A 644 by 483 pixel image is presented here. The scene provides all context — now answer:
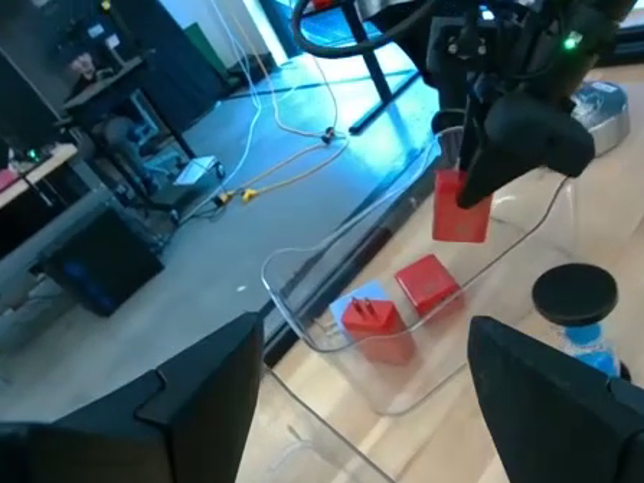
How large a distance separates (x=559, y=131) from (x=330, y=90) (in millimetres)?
3898

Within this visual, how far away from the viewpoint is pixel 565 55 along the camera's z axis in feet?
0.981

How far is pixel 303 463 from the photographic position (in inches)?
15.26

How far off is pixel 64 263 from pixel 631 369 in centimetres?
265.7

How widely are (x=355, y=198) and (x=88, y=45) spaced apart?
2.035 meters

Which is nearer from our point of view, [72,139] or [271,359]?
[271,359]

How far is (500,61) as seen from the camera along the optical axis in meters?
0.311

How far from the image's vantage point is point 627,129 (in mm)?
512

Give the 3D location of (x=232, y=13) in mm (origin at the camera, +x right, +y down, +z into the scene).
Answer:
(-947, -2413, 4977)

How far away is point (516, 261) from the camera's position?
447mm

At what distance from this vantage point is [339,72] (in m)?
4.094

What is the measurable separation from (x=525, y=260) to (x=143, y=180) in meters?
3.475

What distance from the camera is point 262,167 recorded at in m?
3.318

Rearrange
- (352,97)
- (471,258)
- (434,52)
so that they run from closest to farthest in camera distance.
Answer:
(434,52), (471,258), (352,97)

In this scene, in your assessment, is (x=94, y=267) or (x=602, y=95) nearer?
(x=602, y=95)

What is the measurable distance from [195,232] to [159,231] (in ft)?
1.209

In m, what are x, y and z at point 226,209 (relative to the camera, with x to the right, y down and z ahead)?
(-0.623, -0.207, 3.066)

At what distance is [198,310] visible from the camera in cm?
227.2

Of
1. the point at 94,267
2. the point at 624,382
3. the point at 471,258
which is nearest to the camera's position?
the point at 624,382

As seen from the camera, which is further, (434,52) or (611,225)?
(611,225)

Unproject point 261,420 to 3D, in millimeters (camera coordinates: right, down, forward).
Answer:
(-58, 172, 445)

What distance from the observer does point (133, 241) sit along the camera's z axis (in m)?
2.697

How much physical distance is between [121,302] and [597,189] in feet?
8.758
